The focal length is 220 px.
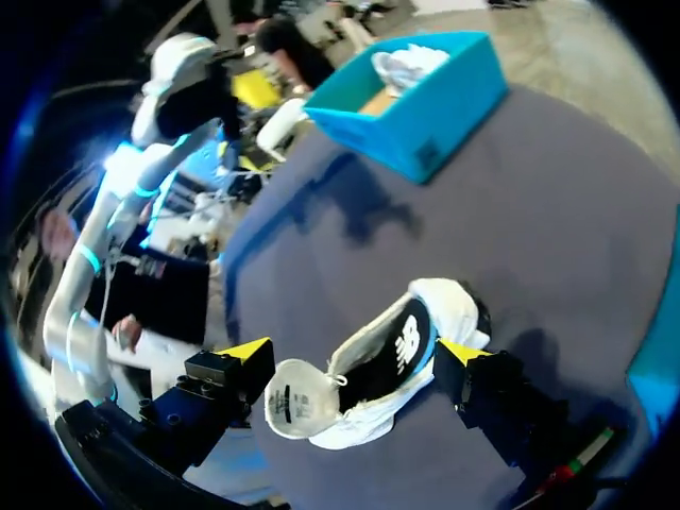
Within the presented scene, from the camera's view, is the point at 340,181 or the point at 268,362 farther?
the point at 340,181

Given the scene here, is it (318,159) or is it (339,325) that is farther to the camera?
(318,159)

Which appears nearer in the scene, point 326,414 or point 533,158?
point 326,414

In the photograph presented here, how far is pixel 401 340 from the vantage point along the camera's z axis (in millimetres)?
195

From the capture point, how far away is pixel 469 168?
0.29 meters

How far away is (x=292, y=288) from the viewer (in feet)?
1.48

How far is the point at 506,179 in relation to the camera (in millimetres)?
246

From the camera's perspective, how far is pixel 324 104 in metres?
0.48

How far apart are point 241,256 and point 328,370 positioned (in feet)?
2.06

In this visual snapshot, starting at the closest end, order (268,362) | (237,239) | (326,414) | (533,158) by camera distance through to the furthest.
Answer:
(268,362) < (326,414) < (533,158) < (237,239)

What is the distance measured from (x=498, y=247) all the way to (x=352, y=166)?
35.2cm

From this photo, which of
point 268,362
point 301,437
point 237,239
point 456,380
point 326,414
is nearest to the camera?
point 456,380

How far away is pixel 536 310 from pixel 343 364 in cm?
21.7

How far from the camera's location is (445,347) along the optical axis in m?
0.09

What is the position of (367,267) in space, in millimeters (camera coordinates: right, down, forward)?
(19, 9, 349)

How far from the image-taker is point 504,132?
0.26 meters

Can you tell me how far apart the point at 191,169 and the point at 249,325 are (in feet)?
9.96

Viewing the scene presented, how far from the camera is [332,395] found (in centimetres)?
19.2

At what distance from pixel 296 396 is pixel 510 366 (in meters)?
0.17

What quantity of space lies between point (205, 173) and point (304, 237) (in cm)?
300.0

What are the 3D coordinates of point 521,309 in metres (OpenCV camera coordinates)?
(0.184, 0.054, 0.194)

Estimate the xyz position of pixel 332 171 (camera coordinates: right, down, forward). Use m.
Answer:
(-0.055, -0.216, 0.508)

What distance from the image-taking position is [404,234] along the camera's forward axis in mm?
326
